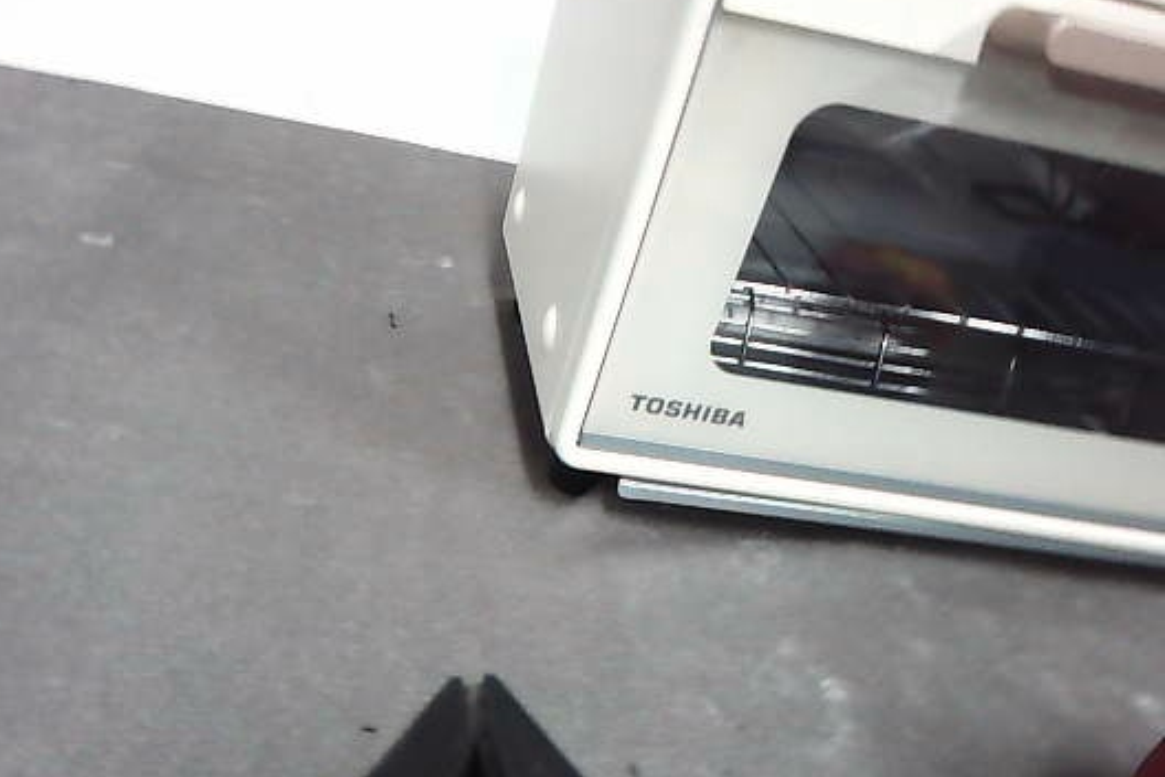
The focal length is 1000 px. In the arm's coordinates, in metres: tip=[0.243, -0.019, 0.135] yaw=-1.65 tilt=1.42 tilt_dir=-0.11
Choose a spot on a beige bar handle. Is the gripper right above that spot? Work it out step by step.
Beige bar handle: pixel (1124, 58)
Spot straight below the gripper: below the picture
Gap right in the picture: about 0.149 m
Gap up in the picture: about 0.176 m
Picture right, in the arm's axes = (cos(yaw), sin(yaw)) = (cos(-1.65), sin(-1.65)) = (-0.079, -0.997)
Picture up, in the arm's axes = (-sin(yaw), cos(yaw)) = (0.997, -0.079)
Move = gap right * picture right + gap up * picture up = 0.149 * (-0.079, -0.997) + 0.176 * (0.997, -0.079) = (0.164, -0.162) m
Target = tip + move = (0.243, -0.019) + (0.164, -0.162) = (0.407, -0.181) m
Length of the move = sqrt(0.164^2 + (-0.162)^2) = 0.231 m
Lined up (within 0.02 m)? 0.231 >= 0.02, so no
